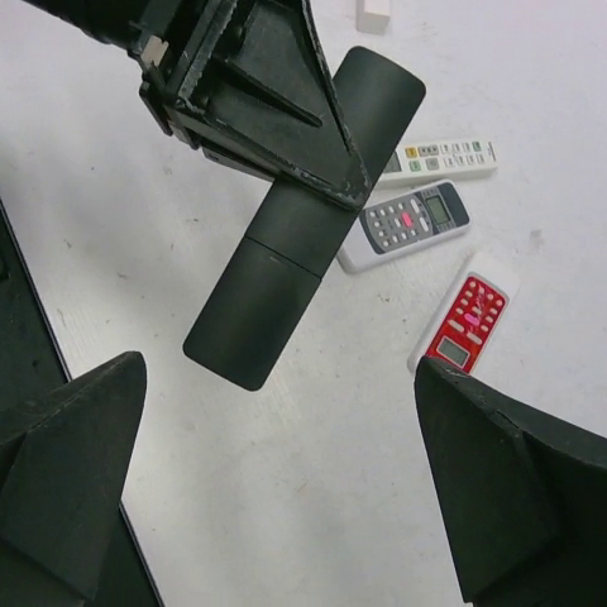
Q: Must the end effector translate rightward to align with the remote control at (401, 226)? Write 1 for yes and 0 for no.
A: 1
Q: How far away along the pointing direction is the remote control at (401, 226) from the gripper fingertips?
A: 25.7 centimetres
